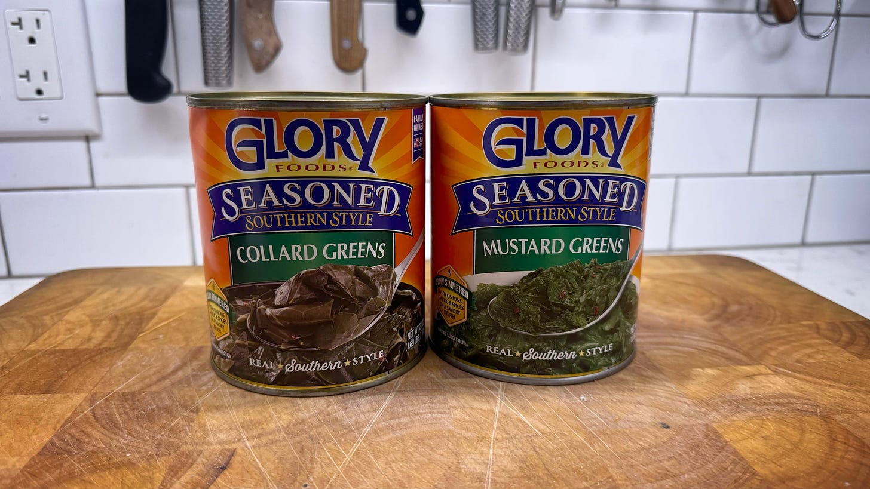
Between the can lid at pixel 303,100 and the can of collard greens at pixel 312,236, how far is it? Answer in millimetres.
=> 56 mm
How far away from the viewer does the can of collard greens at pixel 312,236 sit? Answer in millimetres.
=> 352 mm
Depth of the can lid at pixel 303,100 from the viewer? Answer in millimetres.
=> 337 mm
